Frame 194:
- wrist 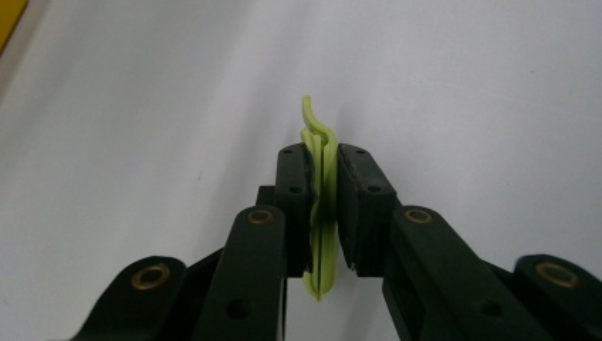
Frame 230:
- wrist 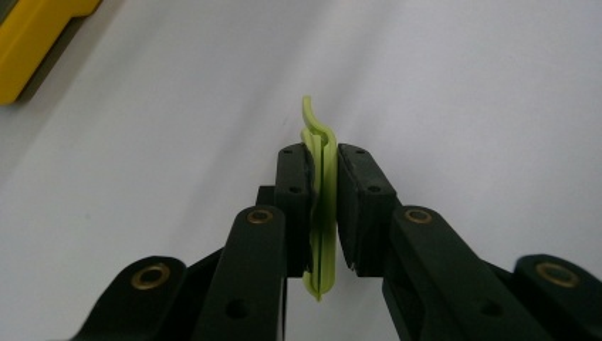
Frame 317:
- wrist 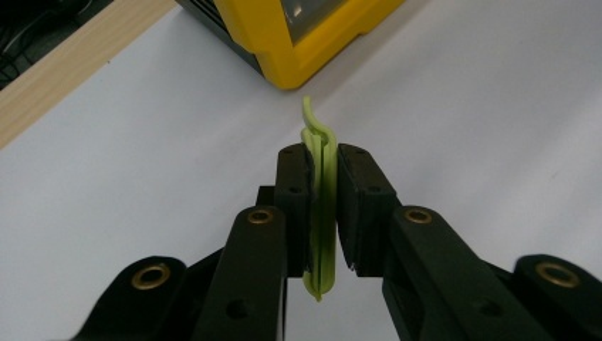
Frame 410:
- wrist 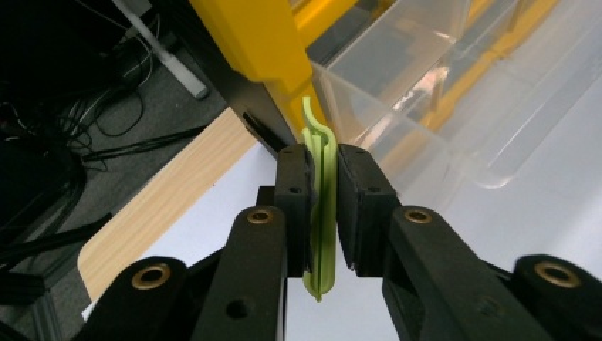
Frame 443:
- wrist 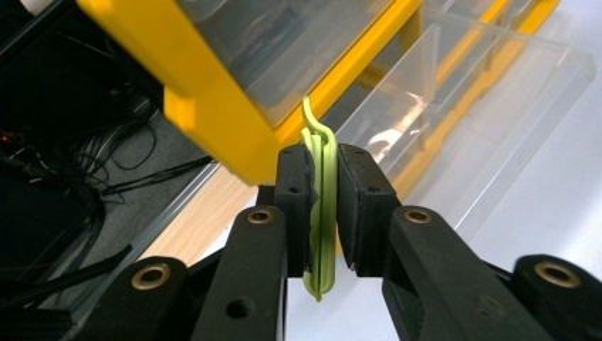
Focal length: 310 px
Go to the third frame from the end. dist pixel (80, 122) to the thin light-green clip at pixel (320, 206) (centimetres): 22
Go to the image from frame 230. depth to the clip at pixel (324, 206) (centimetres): 10
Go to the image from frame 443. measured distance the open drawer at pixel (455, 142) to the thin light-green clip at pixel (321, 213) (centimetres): 30
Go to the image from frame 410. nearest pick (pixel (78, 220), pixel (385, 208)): pixel (385, 208)
